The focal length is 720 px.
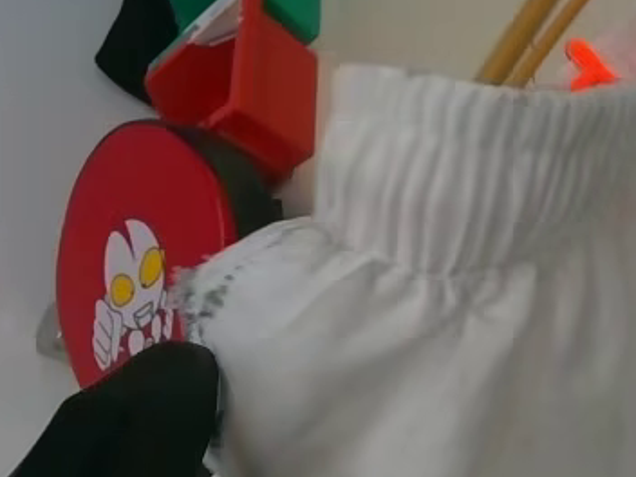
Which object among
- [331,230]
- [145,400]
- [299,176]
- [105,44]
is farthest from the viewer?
[105,44]

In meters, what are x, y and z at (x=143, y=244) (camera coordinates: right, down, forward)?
(-0.104, 0.005, 0.445)

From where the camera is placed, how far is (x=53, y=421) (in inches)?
2.93

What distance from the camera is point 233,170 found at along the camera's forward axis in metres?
0.422

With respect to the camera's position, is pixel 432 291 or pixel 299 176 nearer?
pixel 432 291

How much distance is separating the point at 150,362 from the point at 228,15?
49.2 cm

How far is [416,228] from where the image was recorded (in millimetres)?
95

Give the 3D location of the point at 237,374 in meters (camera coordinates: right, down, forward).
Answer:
(-0.010, 0.018, 0.094)

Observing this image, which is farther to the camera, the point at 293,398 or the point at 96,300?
the point at 96,300

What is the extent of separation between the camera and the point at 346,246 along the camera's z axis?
0.325 ft

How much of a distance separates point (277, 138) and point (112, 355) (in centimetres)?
18.1

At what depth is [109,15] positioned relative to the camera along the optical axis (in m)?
0.691

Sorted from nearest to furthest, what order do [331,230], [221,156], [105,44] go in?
[331,230]
[221,156]
[105,44]

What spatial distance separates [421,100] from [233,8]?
0.475 m

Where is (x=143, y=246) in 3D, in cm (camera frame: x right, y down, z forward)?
(-10.4, 0.6, 44.5)

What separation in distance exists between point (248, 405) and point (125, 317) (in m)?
0.378

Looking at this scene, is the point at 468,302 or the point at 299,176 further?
the point at 299,176

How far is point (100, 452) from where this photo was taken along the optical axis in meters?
0.069

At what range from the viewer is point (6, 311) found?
22.11 inches

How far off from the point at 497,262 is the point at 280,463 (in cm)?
4.1

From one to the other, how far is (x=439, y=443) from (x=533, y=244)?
1.25 inches

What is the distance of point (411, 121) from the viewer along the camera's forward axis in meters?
0.095

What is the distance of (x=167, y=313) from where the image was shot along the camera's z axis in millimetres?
423
